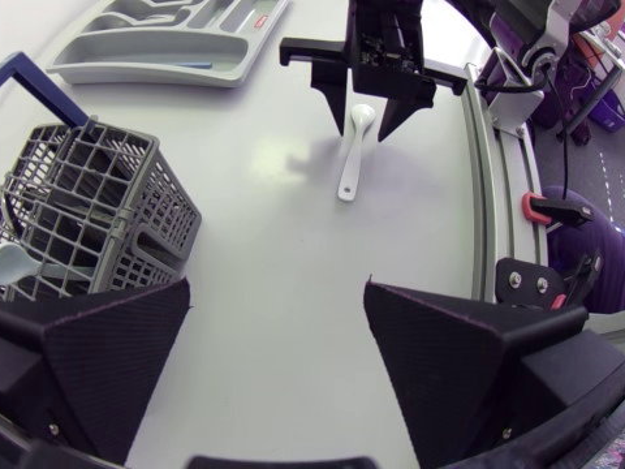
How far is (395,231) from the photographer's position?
275 millimetres

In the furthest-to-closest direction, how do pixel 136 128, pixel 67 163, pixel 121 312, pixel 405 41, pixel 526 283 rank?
pixel 136 128, pixel 526 283, pixel 405 41, pixel 67 163, pixel 121 312

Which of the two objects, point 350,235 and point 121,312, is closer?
point 121,312

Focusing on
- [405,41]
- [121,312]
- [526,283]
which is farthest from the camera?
[526,283]

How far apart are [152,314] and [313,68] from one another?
0.218 meters

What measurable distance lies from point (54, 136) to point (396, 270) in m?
0.315

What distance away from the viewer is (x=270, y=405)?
219 millimetres

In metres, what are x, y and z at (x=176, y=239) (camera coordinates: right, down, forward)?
(-0.109, 0.005, 0.220)

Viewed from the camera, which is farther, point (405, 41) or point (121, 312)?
point (405, 41)

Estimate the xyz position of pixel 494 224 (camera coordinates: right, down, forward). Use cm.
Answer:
(17.4, -0.6, 24.4)

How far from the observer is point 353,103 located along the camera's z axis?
0.325 metres

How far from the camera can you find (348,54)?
19.9 centimetres

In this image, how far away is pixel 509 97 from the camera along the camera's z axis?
25.3 centimetres

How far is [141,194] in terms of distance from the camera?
5.94 inches

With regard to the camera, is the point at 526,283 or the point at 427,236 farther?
the point at 427,236

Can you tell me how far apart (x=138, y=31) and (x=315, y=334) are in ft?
1.504

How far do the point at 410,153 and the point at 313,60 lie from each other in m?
0.153

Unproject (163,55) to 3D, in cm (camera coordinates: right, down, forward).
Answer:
(-21.5, -26.4, 33.6)

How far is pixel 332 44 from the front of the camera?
20.6 cm

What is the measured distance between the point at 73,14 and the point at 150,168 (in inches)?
31.18

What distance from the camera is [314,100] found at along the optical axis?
1.055 feet

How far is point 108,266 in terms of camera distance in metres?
0.133

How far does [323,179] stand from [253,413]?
0.228m
